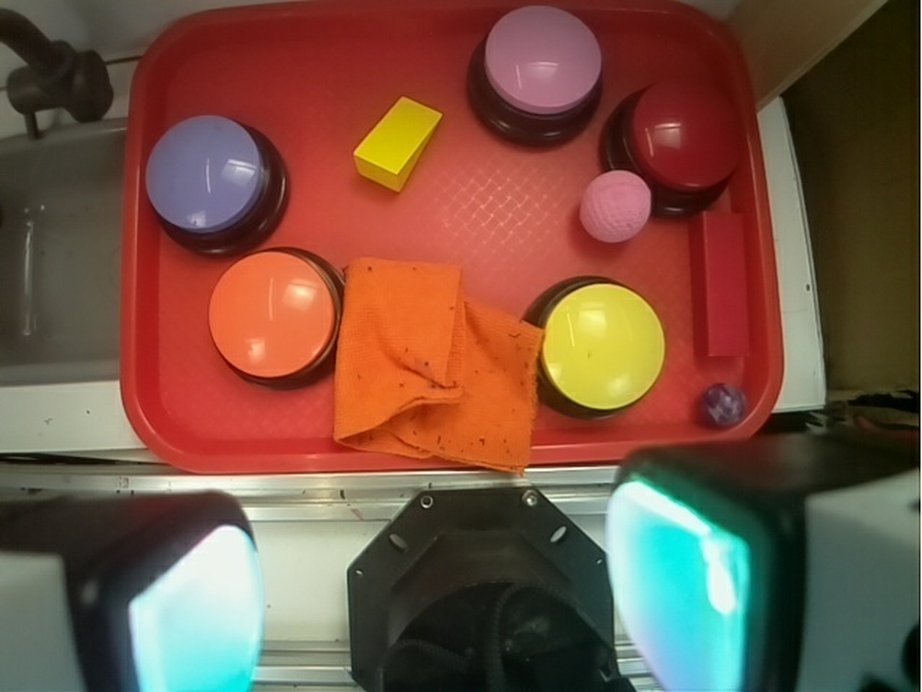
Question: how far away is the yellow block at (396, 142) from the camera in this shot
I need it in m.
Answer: The yellow block at (396, 142) sits about 0.285 m away.

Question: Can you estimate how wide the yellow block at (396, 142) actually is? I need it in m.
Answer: About 0.033 m across.

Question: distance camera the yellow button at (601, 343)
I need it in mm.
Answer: Approximately 268 mm.

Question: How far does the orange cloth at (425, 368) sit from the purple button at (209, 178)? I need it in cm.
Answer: 16.7 cm or so.

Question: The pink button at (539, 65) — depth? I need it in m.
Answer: Looks like 0.272 m.

